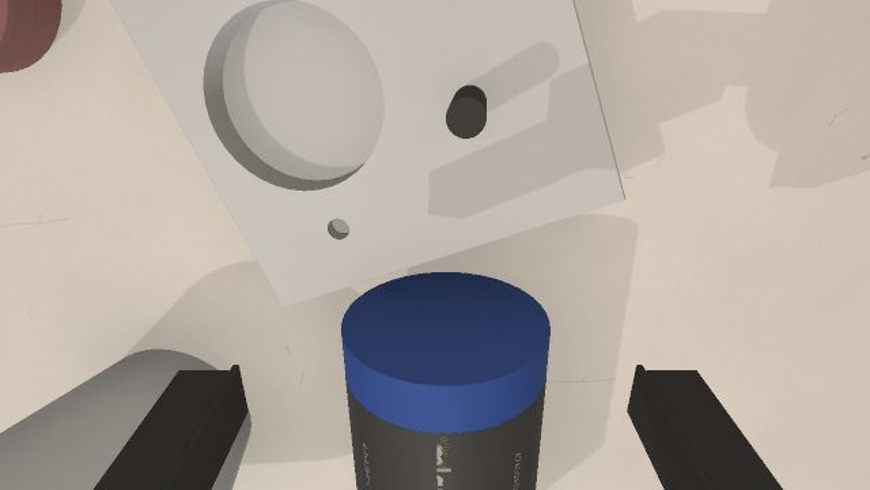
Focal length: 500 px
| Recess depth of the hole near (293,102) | 1.1 centimetres |
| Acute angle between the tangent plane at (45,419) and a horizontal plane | 80° |
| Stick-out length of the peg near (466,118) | 2.4 centimetres |
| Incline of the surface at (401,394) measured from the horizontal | 15° |
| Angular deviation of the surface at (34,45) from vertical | 0° |
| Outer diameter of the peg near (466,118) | 0.9 centimetres |
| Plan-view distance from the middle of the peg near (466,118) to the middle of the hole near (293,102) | 4.8 centimetres |
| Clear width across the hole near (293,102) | 5.0 centimetres |
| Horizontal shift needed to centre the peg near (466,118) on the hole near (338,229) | 5.3 centimetres |
